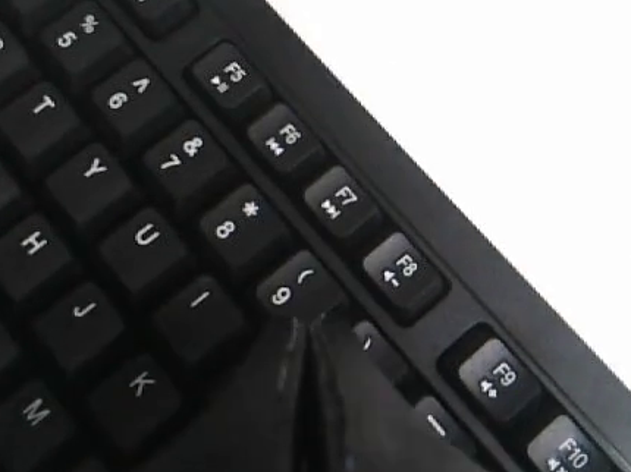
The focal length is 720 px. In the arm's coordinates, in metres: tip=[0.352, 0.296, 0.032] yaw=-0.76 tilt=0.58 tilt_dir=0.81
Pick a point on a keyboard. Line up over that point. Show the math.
Keyboard: at (97, 167)
Spot straight below the gripper: (301, 400)
Offset right in the picture ≈ -0.045 m
Offset up in the picture ≈ 0.049 m
Picture right, in the arm's axes = (cos(yaw), sin(yaw)) = (cos(-0.76), sin(-0.76)) = (0.725, -0.689)
Picture up, in the arm's axes = (-sin(yaw), cos(yaw)) = (0.689, 0.725)
Move = offset right × picture right + offset up × picture up = -0.045 × (0.725, -0.689) + 0.049 × (0.689, 0.725) = (0.001, 0.067) m
Goal = tip + move = (0.352, 0.296) + (0.001, 0.067) = (0.353, 0.363) m
Distance to move = √(0.001² + 0.067²) = 0.067 m
Already lined up (within 0.02 m)? 0.067 ≥ 0.02, so no
